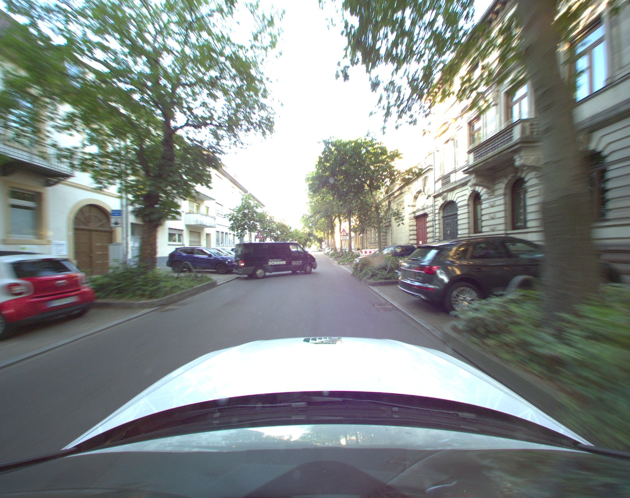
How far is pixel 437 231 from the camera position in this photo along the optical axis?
54.5 feet

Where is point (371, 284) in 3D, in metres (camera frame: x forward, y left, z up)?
(9.41, -2.10, -1.46)

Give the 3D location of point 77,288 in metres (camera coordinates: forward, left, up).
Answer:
(5.31, 5.44, -0.90)

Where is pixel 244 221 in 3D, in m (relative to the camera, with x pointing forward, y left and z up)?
(19.10, 6.04, 2.05)

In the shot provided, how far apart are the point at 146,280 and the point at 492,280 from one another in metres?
9.03

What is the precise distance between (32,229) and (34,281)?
7919 millimetres

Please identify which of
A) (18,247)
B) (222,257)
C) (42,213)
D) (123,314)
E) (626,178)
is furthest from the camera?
(222,257)

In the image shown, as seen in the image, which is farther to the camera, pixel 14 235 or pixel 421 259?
pixel 14 235

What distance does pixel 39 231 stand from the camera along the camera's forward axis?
9667 millimetres

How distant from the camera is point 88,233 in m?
11.9

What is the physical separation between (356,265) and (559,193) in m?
10.1

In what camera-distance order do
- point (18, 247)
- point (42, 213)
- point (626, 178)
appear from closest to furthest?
1. point (626, 178)
2. point (18, 247)
3. point (42, 213)

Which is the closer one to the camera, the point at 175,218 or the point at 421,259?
the point at 421,259

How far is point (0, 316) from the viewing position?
4.24m

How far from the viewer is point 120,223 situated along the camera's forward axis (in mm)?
10237

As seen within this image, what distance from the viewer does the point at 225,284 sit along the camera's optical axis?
36.6 ft

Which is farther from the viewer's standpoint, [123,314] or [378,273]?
[378,273]

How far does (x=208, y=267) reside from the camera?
14.2 m

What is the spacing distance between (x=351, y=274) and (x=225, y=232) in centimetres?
2143

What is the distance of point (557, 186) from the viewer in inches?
112

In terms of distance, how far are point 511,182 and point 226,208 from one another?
28.2m

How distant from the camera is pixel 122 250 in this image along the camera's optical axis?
400 inches

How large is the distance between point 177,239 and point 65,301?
51.7 feet
